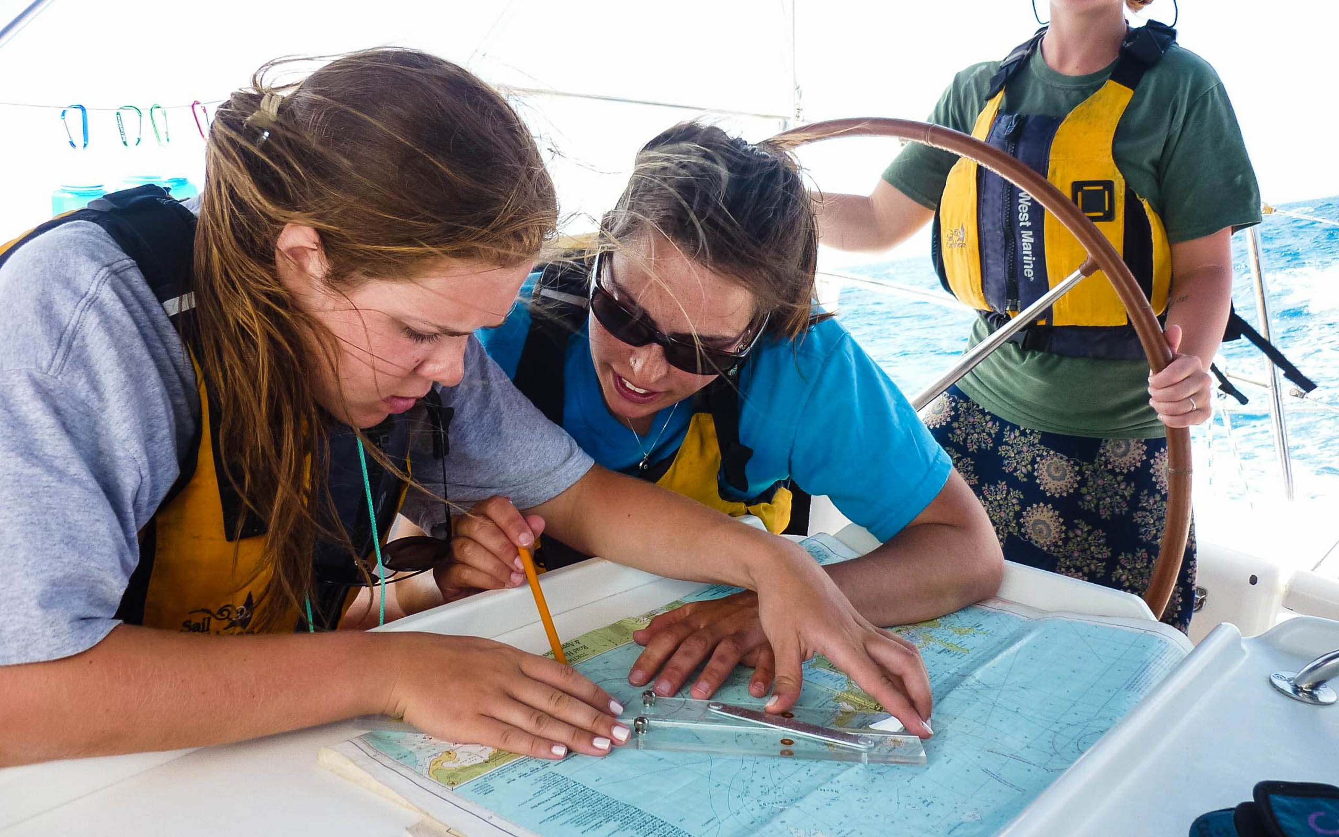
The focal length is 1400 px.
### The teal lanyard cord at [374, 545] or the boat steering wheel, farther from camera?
the boat steering wheel

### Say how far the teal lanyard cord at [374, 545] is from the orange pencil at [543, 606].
0.26 metres

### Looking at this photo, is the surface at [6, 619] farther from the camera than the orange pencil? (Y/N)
N

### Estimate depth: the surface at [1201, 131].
2.11 metres

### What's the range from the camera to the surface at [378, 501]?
1.57 metres

